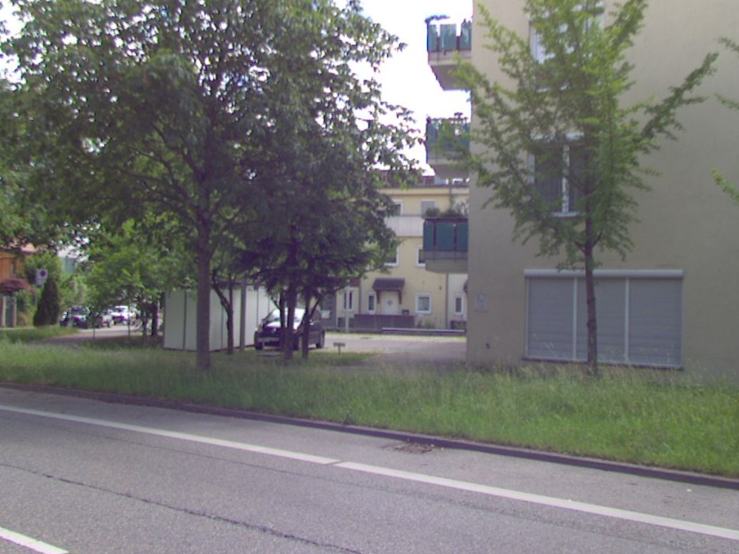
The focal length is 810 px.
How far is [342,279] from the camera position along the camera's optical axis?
2246 cm

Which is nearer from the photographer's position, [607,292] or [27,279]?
[607,292]

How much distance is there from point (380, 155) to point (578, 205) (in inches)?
280

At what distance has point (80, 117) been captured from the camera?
13.6 metres

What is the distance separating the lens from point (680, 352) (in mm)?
17501

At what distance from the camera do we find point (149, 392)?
12424 mm

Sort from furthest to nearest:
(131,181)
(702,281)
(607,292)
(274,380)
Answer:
(607,292), (702,281), (131,181), (274,380)

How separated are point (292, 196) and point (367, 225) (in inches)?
92.3

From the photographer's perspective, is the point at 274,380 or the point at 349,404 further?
the point at 274,380

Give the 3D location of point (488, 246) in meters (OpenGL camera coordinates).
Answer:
(2.88, 0.71, -19.81)

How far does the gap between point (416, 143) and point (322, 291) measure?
972 cm

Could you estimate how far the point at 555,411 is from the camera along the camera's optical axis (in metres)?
9.61

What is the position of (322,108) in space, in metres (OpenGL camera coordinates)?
(-0.85, 3.01, -14.86)

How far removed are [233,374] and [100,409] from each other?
2.61 metres

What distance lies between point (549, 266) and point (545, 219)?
3603 mm

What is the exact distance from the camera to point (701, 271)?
17205 millimetres

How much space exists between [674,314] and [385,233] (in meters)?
7.93

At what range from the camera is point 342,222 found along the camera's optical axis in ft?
39.1

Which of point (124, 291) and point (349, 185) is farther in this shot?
point (124, 291)

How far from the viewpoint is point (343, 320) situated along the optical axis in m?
50.6

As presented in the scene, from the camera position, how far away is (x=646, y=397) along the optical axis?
9834 mm

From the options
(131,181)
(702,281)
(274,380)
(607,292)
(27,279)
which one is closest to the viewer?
(274,380)

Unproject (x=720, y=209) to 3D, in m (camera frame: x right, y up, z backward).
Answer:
(7.28, 1.36, -17.06)
